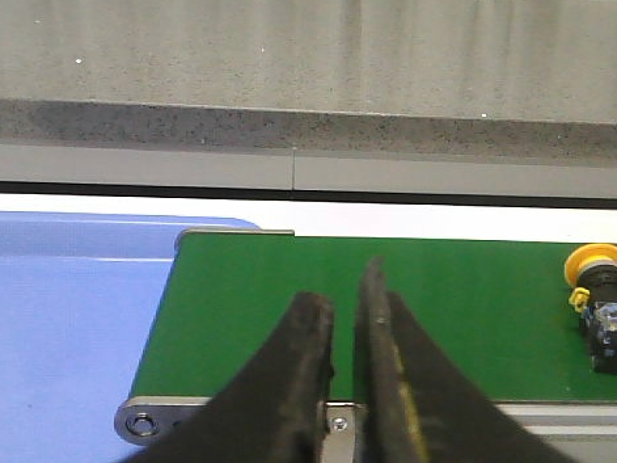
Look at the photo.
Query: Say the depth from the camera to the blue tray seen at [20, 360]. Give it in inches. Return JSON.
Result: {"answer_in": 17.0}
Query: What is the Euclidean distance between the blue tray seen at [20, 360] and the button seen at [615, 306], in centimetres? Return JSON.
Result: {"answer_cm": 36.2}
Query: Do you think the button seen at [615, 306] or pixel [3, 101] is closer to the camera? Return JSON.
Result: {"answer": "button seen at [615, 306]"}
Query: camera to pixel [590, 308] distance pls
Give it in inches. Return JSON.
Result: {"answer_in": 14.0}
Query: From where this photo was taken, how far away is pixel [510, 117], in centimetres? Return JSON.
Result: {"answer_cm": 58.7}
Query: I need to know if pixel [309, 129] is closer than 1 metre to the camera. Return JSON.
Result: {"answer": true}
